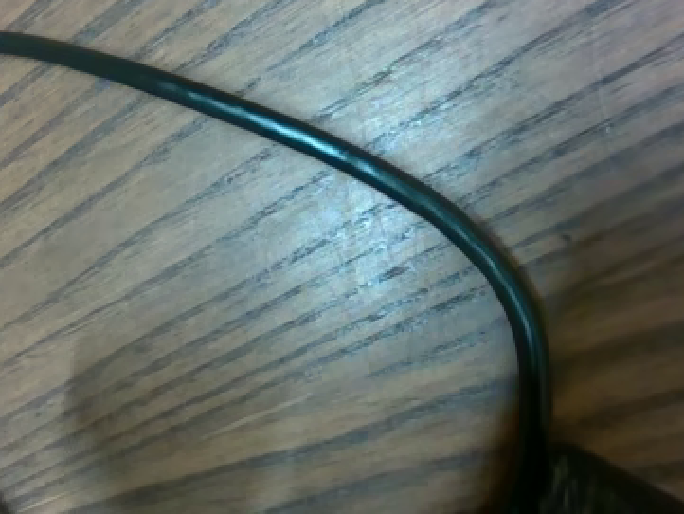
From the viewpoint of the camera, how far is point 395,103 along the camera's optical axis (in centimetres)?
10.6

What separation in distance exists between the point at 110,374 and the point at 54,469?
0.03 m

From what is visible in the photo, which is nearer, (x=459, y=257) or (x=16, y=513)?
(x=459, y=257)

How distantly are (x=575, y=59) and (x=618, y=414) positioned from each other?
0.180 ft

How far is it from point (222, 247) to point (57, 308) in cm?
4.0

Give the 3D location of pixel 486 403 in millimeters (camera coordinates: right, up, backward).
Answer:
(23, -24, -107)

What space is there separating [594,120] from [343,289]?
0.05 meters

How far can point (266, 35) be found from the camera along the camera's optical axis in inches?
4.30

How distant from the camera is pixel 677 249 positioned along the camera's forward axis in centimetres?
10.0

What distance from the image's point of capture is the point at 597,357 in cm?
10.3

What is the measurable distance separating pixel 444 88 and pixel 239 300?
51 millimetres

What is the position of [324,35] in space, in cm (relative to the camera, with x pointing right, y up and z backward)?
(-0.3, 3.9, -10.7)

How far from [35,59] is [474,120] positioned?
0.288 ft

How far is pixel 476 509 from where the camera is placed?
108mm

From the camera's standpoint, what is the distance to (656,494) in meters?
0.08

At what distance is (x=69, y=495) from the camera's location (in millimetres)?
124

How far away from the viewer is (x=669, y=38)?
98 millimetres

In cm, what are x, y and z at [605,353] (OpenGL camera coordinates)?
(4.0, -1.5, -10.3)

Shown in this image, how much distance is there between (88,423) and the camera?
0.400 feet

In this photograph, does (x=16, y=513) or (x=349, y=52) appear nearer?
(x=349, y=52)
